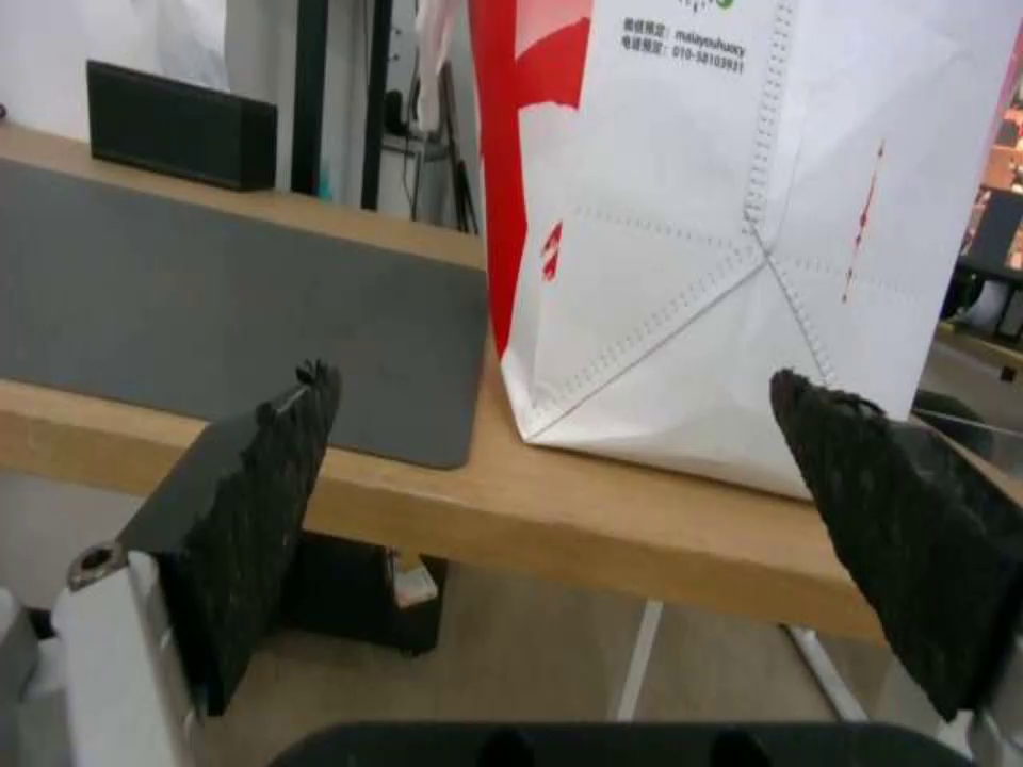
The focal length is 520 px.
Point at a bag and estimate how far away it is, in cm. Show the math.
Location: (726, 233)
Edges: (488, 249), (959, 249)
Size in the image = 959 - 488 = 471 px
Actual size ≈ 24.0 cm
Distance from the camera = focal length * actual size / size in the image = 520 * 24.0 / 471 = 26.5 cm
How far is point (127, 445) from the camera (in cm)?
23.4
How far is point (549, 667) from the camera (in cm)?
128.6
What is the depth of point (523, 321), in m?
0.282
